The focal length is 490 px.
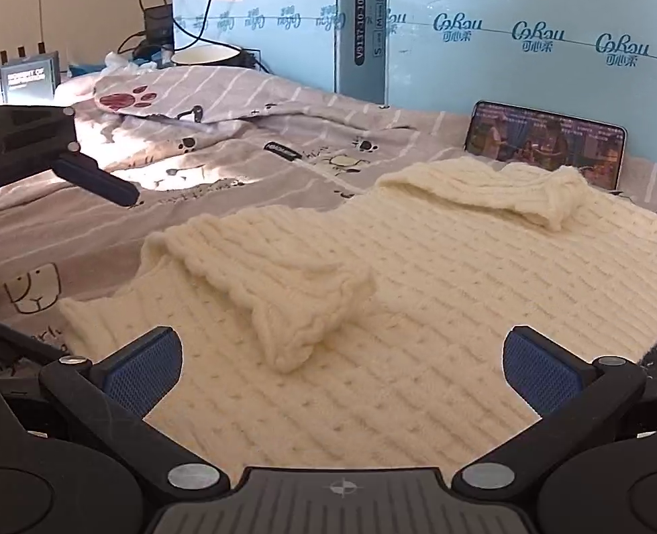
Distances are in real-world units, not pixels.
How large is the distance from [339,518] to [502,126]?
0.48 meters

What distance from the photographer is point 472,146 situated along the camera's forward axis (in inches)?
18.94

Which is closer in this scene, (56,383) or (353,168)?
(56,383)

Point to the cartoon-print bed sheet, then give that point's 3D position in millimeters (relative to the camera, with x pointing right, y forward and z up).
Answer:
(289, 141), at (-42, 529, 135)

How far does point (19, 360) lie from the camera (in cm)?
20.2

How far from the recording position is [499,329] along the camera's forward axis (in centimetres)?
22.3

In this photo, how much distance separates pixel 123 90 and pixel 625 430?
70.8 centimetres

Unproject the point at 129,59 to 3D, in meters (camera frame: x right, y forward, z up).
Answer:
(-0.413, 0.905, 0.415)

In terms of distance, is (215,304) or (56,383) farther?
(215,304)

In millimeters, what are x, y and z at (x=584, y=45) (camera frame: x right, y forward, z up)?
(248, 403, 207)

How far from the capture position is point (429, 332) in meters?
0.22

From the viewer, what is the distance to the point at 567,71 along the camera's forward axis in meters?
0.42

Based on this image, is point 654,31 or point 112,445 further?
point 654,31

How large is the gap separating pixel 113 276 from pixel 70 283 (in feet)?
0.09

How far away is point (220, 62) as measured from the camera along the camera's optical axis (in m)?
0.67

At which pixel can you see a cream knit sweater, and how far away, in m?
[423,248], 0.296 m

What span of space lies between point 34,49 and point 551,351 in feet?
7.44

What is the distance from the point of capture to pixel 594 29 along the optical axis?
389 millimetres

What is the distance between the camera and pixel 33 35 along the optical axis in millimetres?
1693
